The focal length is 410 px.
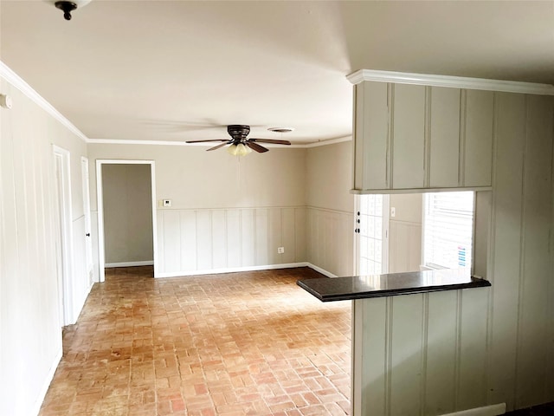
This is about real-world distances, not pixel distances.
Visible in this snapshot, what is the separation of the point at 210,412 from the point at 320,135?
14.2ft

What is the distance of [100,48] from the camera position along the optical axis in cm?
208

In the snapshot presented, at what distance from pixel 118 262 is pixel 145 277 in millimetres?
1297

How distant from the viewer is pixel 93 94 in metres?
3.17

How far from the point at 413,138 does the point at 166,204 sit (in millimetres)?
5348

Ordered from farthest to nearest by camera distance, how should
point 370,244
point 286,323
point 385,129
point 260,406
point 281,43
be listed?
1. point 370,244
2. point 286,323
3. point 260,406
4. point 385,129
5. point 281,43

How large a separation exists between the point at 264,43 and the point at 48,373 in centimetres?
314

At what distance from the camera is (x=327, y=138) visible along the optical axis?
6699 millimetres

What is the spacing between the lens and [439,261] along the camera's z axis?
437 centimetres

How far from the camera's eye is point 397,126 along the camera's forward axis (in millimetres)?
2590

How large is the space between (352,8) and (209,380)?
121 inches

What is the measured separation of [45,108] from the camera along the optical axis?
3535 millimetres

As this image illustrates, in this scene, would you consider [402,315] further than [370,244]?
No

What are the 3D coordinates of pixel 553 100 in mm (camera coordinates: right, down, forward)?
(1977, -770, 2951)

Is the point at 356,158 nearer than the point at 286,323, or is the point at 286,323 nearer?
the point at 356,158

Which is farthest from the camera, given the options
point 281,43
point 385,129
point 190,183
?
point 190,183

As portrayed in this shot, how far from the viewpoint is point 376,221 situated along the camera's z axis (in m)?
5.64

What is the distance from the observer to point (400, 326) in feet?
8.89

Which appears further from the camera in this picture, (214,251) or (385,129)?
(214,251)

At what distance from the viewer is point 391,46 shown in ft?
6.71

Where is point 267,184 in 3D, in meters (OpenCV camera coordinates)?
(-0.17, -0.45, 7.76)

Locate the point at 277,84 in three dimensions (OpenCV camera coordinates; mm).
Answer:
(3, -867, 2902)

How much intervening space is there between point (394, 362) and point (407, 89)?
176 centimetres
